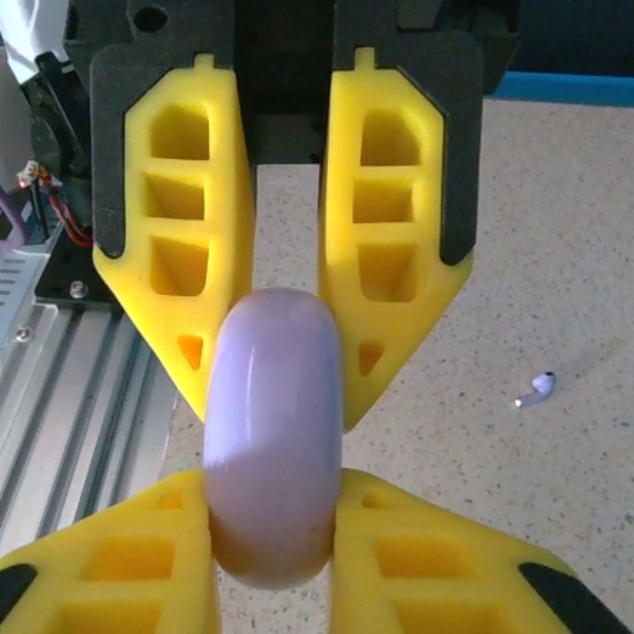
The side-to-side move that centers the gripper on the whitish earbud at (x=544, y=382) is 18 cm to the right.
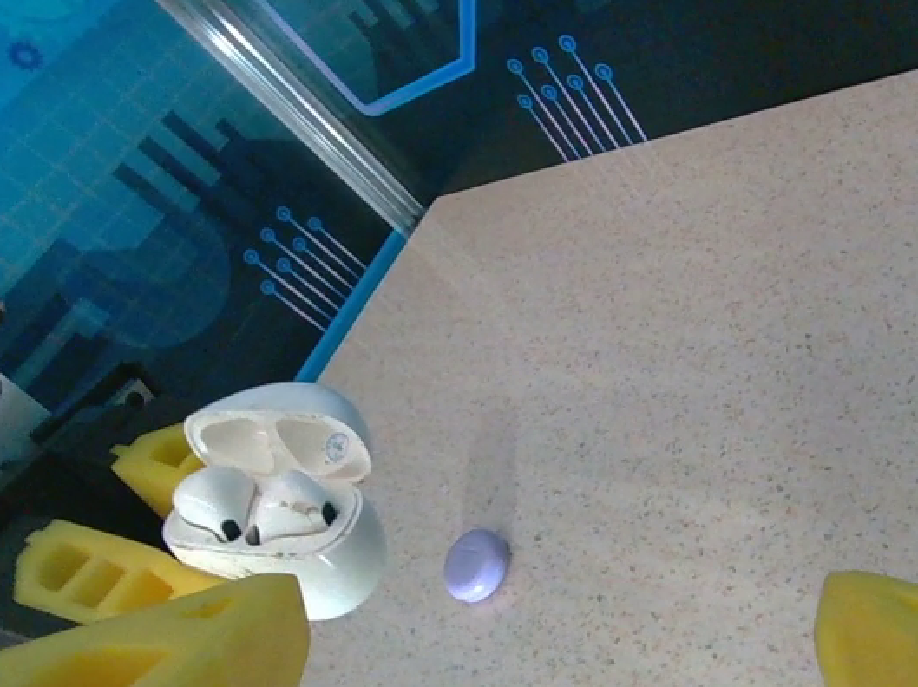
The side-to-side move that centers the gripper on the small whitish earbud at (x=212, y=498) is 7 cm to the left.
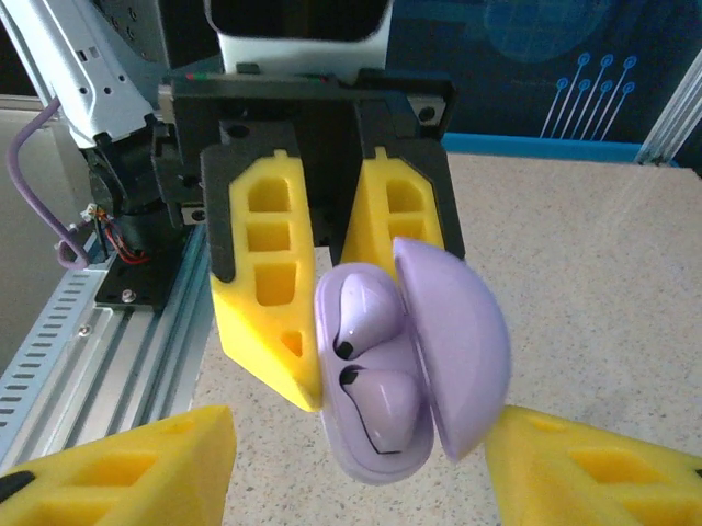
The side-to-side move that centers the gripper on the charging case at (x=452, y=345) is 2 cm to the right.
